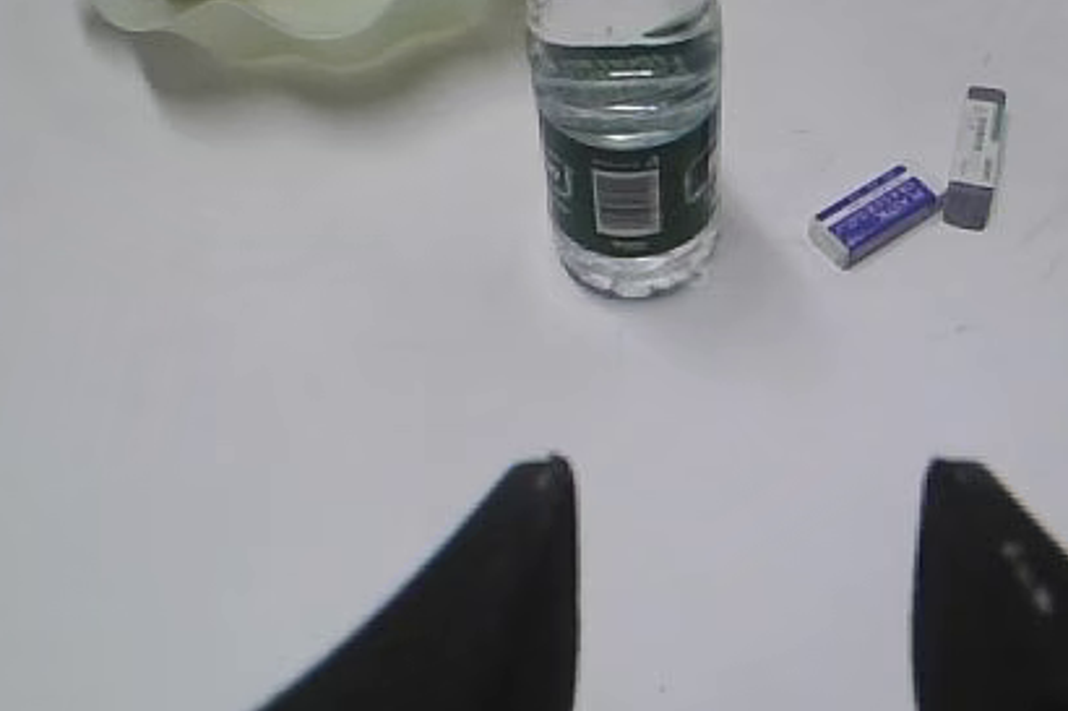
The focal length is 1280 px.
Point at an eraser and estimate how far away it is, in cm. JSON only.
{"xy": [881, 209], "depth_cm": 45.6}
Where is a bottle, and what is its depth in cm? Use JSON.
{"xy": [621, 14], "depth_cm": 35.4}
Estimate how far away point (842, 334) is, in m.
0.432
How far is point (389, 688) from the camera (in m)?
0.079
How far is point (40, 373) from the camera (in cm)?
41.9
